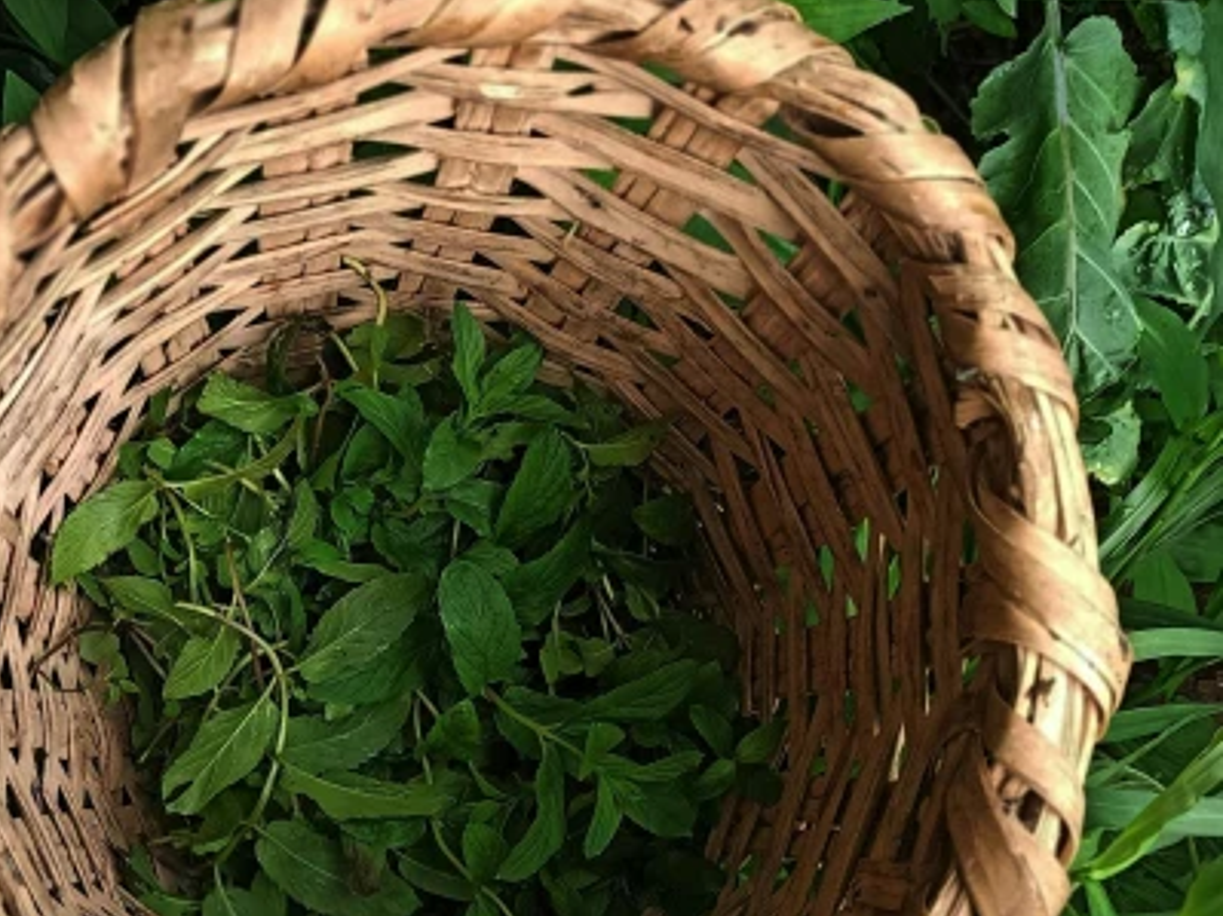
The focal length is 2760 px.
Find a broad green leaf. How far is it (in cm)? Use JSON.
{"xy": [1068, 185], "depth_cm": 69.4}
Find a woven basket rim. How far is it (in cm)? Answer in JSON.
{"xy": [124, 163], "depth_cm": 58.9}
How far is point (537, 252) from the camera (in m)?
0.732
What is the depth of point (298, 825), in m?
0.754
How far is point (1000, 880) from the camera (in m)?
0.591
